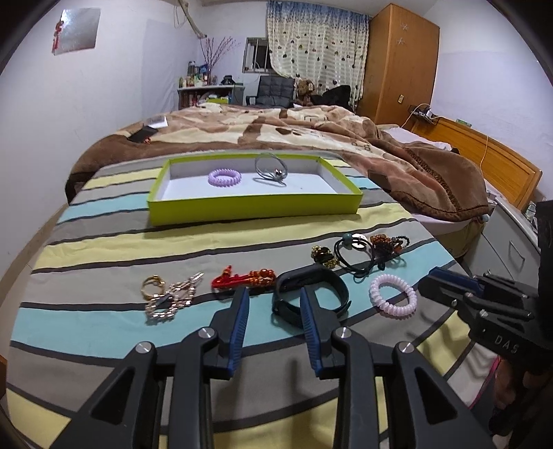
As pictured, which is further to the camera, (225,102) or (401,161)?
(225,102)

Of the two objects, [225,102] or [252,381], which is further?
[225,102]

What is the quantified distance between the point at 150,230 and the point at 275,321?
173mm

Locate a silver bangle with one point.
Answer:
[271, 168]

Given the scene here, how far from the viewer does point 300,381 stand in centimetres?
11.7

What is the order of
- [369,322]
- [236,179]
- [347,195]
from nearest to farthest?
[369,322]
[347,195]
[236,179]

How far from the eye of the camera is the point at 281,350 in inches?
5.36

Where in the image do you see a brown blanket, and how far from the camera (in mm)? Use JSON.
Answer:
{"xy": [311, 135], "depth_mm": 887}

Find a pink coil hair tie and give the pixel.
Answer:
(393, 298)

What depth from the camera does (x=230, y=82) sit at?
202.2 cm

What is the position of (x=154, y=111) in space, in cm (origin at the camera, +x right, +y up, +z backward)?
(-123.2, 130.0, -166.3)

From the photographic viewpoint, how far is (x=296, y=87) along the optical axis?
2.072 meters

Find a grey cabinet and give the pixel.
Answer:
(504,241)

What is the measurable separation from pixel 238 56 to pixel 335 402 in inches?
122.08

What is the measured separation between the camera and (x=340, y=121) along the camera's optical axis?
1167mm

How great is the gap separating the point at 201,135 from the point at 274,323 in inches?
31.98

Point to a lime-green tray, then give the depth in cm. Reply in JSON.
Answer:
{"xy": [254, 208], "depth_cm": 24.3}

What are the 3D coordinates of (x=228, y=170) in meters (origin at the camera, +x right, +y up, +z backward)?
(-0.075, 0.111, -0.339)

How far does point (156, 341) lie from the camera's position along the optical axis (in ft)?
0.413

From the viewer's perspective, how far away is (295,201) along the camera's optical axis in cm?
25.1

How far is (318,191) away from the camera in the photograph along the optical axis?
0.328 metres

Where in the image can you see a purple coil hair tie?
(225,177)

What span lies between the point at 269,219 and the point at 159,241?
0.432ft
